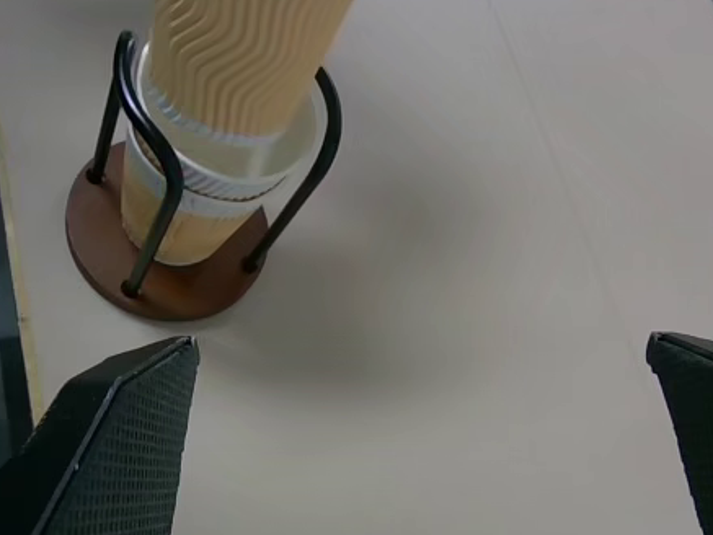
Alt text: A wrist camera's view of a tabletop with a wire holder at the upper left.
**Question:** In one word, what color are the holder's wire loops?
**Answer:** Black

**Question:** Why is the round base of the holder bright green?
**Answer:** It isn't green; it's brown.

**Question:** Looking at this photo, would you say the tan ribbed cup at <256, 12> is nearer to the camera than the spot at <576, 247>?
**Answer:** yes

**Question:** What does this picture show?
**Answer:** Tan and white paper cups, one above another, are in a black wire holder with a round brown base on a pale surface, with two dark gripper fingers at the lower edges.

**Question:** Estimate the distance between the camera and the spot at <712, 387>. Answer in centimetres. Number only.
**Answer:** 8.6

